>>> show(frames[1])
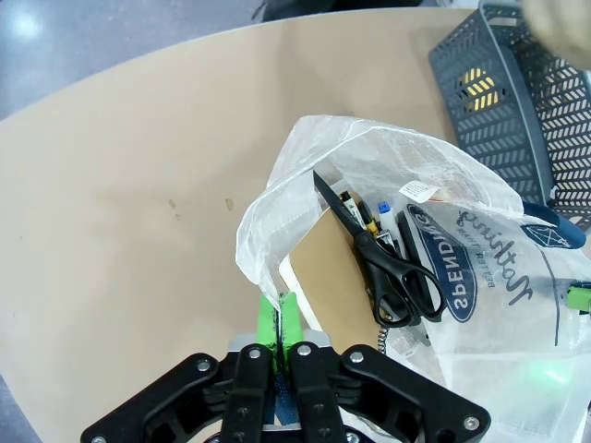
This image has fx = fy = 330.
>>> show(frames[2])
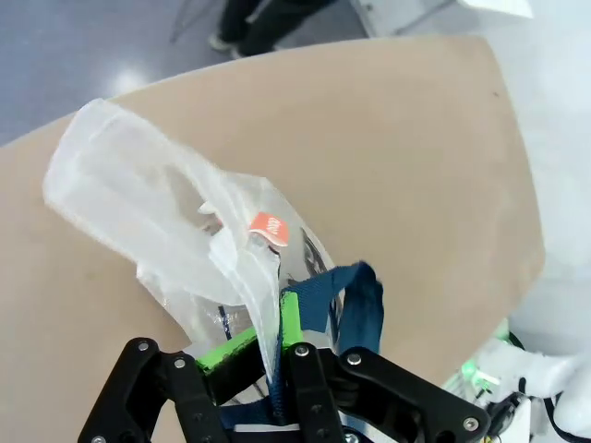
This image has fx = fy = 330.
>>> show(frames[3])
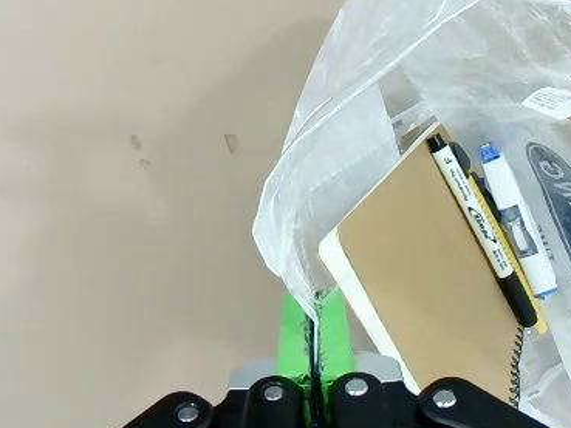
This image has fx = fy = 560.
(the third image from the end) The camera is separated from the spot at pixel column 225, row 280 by 338 millimetres.
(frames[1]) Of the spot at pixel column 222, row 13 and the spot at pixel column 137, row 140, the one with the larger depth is the spot at pixel column 222, row 13.
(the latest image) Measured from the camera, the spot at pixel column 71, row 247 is 336 millimetres away.
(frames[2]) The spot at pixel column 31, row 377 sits 267 millimetres from the camera.
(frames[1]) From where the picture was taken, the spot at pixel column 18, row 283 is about 286 millimetres away.
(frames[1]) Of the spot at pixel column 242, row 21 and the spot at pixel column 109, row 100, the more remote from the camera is the spot at pixel column 242, row 21.
